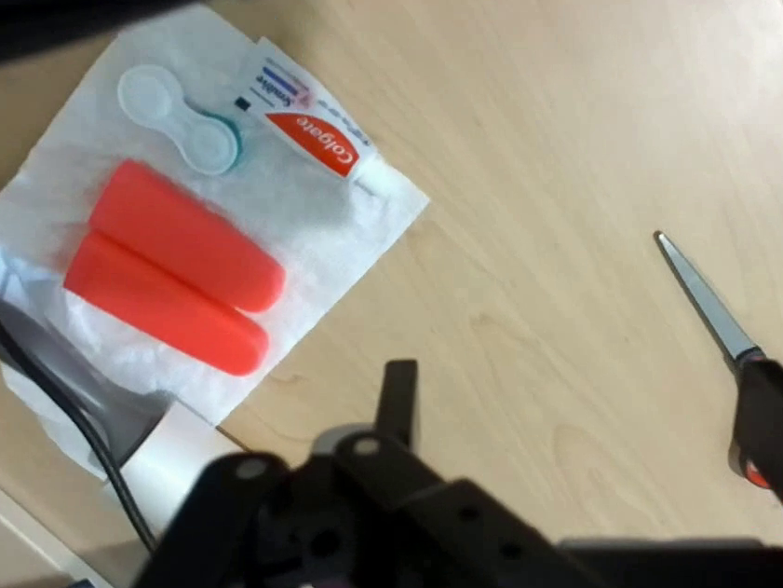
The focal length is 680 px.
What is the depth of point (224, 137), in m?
0.359
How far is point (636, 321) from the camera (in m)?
0.421
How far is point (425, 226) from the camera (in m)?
0.395
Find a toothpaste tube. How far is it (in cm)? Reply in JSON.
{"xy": [286, 98], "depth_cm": 35.3}
